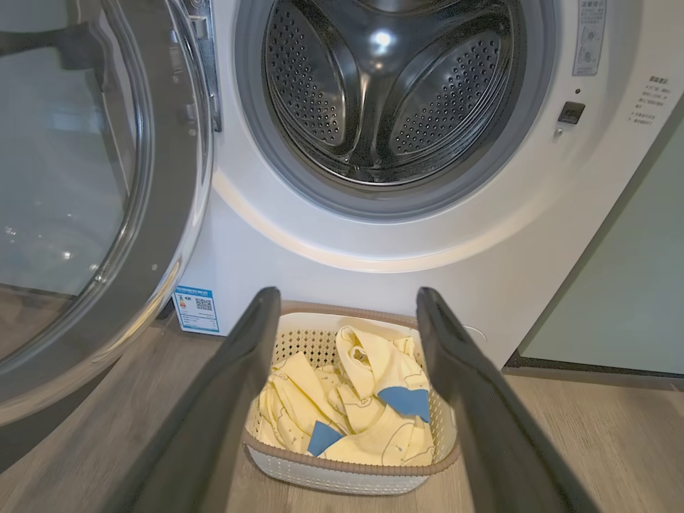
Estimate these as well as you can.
Operator: Which one is closer up, the point at 647,225 or the point at 209,297?
Robot: point at 647,225
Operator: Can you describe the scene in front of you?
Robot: A white front-loading washing machine stands with its round door swung open to the left, showing a shiny metal drum. On the wood-look floor in front of it is a white basket with a brown rim, holding pale yellow fabric with blue patches. My two dark gripper fingers reach in from the bottom of the view, on either side of the basket.
Operator: how far away is the clothes located at 359,415 from the camera in this shot
[centimeters]
Robot: 46.7
Operator: Please estimate how far the clothes located at 359,415 lies from the point at 647,225. [centimeters]
Robot: 44.2
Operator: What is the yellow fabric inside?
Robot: A white basket with a brown rim
